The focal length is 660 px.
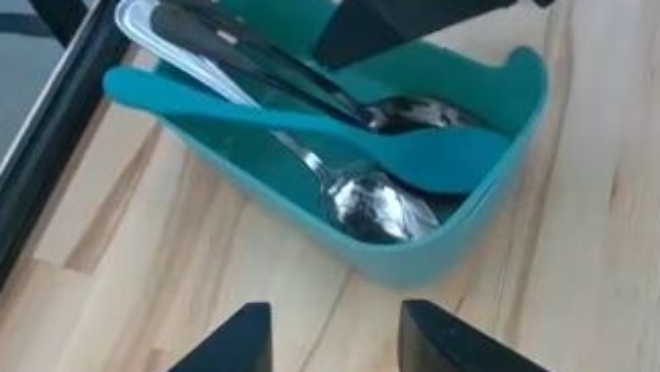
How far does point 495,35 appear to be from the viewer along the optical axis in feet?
1.10

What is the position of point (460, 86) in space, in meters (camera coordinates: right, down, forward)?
(0.056, -0.042, 0.291)

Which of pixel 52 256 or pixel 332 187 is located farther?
pixel 52 256

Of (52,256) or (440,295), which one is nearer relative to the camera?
(440,295)

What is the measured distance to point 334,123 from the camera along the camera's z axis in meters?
0.28

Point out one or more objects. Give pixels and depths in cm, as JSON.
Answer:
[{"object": "teal caddy", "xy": [452, 223], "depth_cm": 22.5}]

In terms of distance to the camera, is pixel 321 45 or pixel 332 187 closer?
pixel 321 45

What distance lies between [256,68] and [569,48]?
5.84 inches

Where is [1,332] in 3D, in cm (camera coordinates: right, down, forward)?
(-16.2, 7.2, 31.1)

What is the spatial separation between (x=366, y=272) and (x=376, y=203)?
0.095ft

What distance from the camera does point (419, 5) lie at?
0.23 m

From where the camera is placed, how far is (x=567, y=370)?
25.0 cm

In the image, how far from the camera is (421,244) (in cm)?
22.4

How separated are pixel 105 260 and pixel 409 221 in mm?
153

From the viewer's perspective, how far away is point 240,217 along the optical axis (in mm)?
315

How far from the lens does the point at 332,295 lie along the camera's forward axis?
0.28 meters

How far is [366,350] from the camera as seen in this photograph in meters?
0.27

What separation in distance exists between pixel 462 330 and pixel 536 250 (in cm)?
19.5
